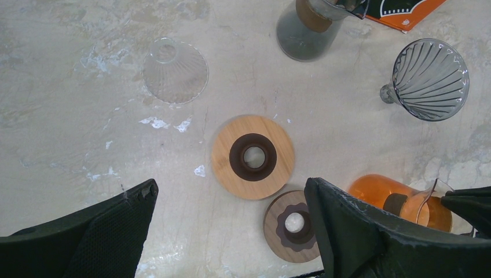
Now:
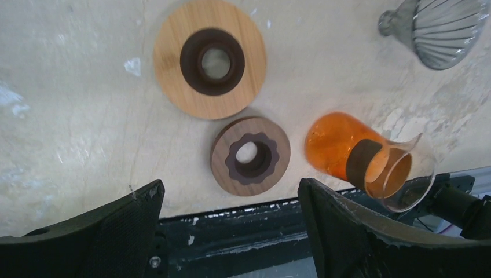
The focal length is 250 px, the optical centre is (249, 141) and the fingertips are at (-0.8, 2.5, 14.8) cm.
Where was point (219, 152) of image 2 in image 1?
[269, 224]
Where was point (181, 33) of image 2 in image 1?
[228, 143]
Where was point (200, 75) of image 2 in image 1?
[245, 167]
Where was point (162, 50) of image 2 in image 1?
[217, 156]
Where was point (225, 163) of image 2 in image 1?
[276, 233]
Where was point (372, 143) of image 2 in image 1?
[399, 196]
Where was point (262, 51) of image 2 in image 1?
[287, 140]
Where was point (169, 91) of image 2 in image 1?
[225, 183]
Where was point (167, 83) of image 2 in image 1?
[222, 178]
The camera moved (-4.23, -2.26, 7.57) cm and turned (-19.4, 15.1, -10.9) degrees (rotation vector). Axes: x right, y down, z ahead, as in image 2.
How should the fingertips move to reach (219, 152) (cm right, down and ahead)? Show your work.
Same point in image 1: (269, 224)
Lens distortion: small
Corrected for the turn = (269, 224) rotated by (19.4, -15.1, 10.9) degrees = (195, 133)
Disparity in x = 195 - 219 = -24 px
Pixels from centre = 195 - 249 = -54 px
Depth = (focal length * move right - pixels from centre * move ahead) / disparity = (250 * (-4.23) - (-54) * 7.57) / (-24) = (-1057.5 - (-408.78)) / (-24) = -648.72 / (-24) = 27.0 cm
Right of the camera = (x - centre x) * depth / focal length = (219 - 249) * 27.0 / 250 = -3.2 cm
Down from the camera = (y - centre y) * depth / focal length = (152 - 141) * 27.0 / 250 = 1.2 cm
From the fingertips = (right, down, depth) - fingertips = (-3.2, 1.2, 27.0) - (-0.8, 2.5, 14.8) = (-2.4, -1.3, 12.2) cm
Between the fingers? no
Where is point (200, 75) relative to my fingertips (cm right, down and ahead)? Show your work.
Same point in image 1: (245, 167)
Lens distortion: small
Corrected for the turn = (245, 167) rotated by (19.4, -15.1, 10.9) degrees = (179, 72)
Disparity in x = 179 - 200 = -21 px
Pixels from centre = 179 - 249 = -70 px
Depth = (focal length * move right - pixels from centre * move ahead) / disparity = (250 * (-4.23) - (-70) * 7.57) / (-21) = (-1057.5 - (-529.9)) / (-21) = -527.6 / (-21) = 25.1 cm
Right of the camera = (x - centre x) * depth / focal length = (200 - 249) * 25.1 / 250 = -4.9 cm
Down from the camera = (y - centre y) * depth / focal length = (75 - 141) * 25.1 / 250 = -6.6 cm
From the fingertips = (right, down, depth) - fingertips = (-4.9, -6.6, 25.1) - (-0.8, 2.5, 14.8) = (-4.1, -9.1, 10.3) cm
Between the fingers? no
